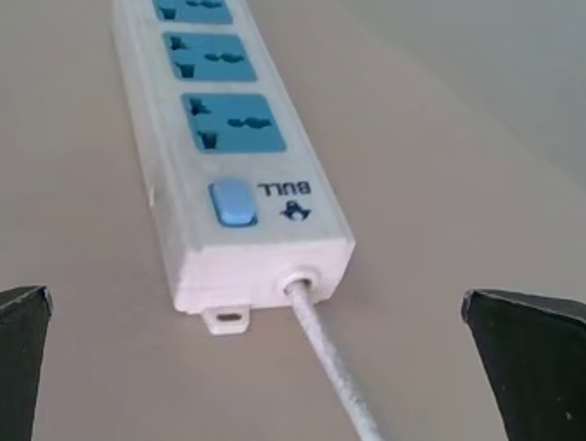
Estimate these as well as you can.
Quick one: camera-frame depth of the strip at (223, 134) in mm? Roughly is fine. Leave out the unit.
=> 230
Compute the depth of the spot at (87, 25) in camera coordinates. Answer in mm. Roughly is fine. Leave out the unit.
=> 324
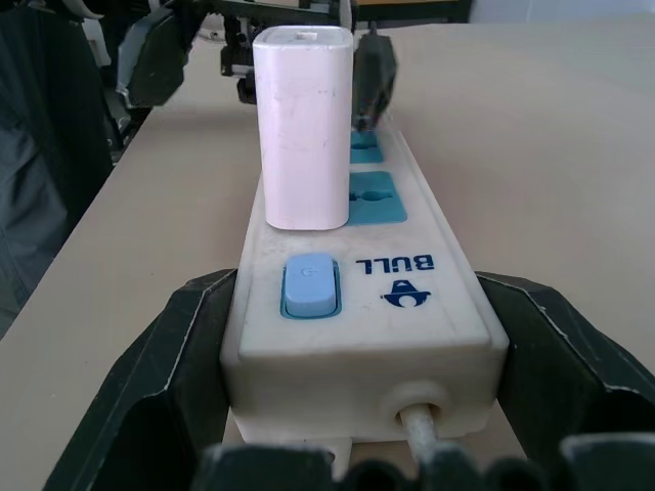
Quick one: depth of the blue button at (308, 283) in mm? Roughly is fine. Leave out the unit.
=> 84
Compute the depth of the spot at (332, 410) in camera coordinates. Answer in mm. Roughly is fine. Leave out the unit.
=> 81
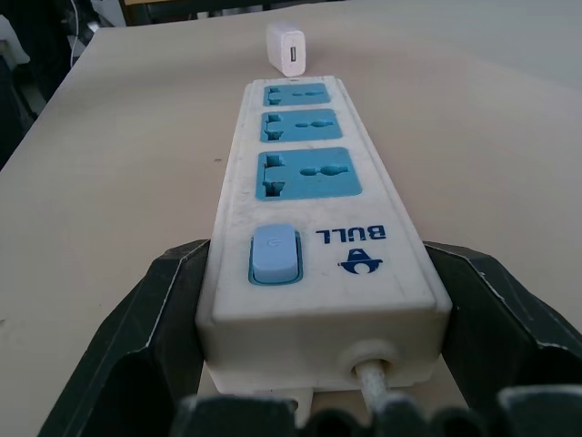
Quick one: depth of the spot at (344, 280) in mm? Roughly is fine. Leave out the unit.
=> 78
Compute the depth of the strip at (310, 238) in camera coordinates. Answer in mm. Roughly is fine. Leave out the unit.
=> 90
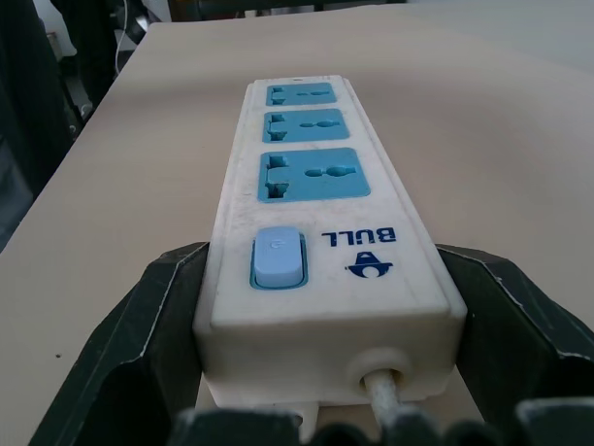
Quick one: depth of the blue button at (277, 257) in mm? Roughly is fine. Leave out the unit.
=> 83
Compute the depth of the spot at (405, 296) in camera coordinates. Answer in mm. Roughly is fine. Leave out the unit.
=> 76
